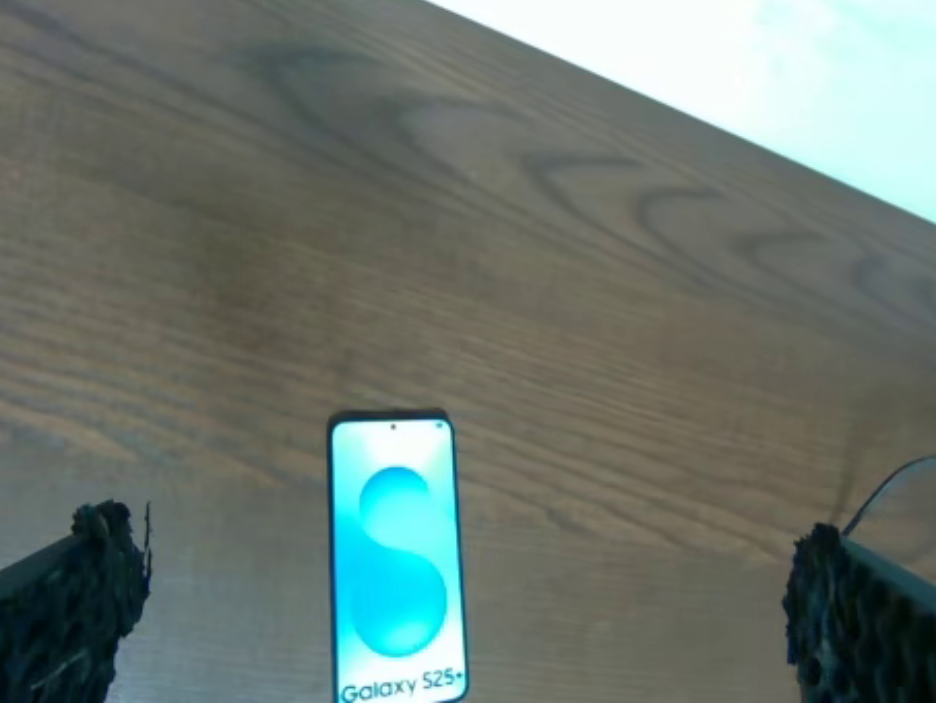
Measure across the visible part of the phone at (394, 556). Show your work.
Physical size: about 7.3 cm
Edge pixels: (332, 558), (460, 555)
Apparent size = sqrt((460 - 332)^2 + (558 - 555)^2) = 128 px
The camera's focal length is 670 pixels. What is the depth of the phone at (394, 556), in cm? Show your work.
Distance = focal length * physical size / apparent size = 670 * 7.3 / 128 = 38.2 cm
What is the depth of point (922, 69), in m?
0.483
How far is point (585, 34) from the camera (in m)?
0.493
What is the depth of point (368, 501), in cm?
37.6
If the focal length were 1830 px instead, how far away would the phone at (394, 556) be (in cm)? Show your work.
Distance = focal length * physical size / apparent size = 1830 * 7.3 / 128 = 104.4 cm
